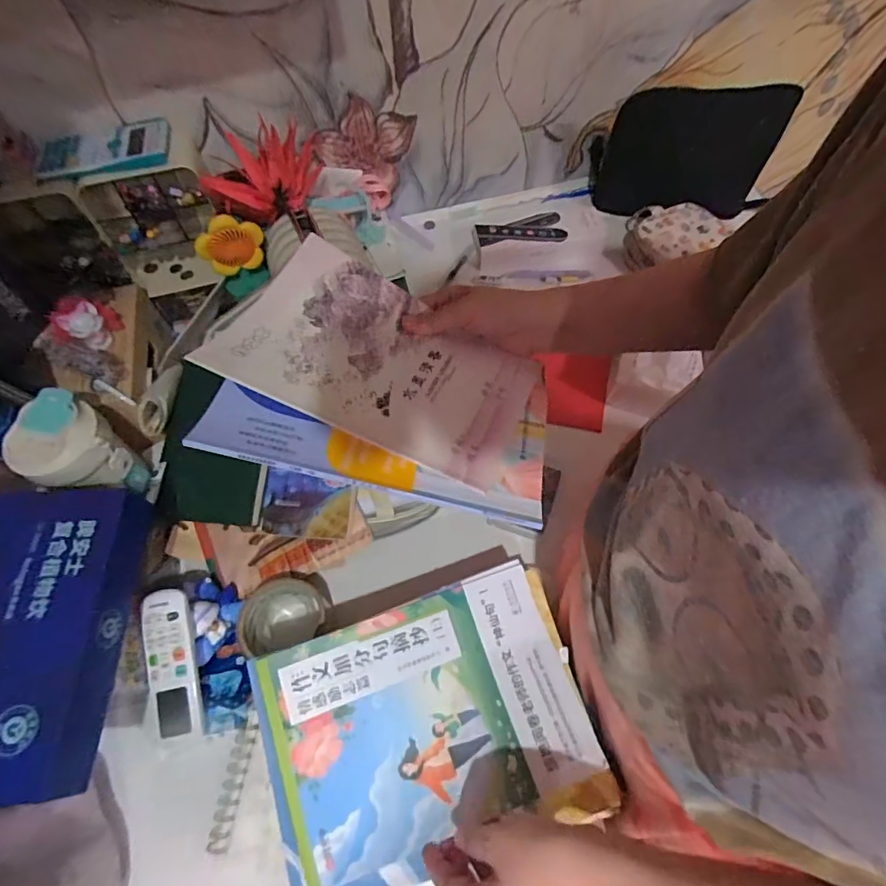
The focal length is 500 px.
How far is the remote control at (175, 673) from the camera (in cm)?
48.0
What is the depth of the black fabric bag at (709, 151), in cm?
73.4
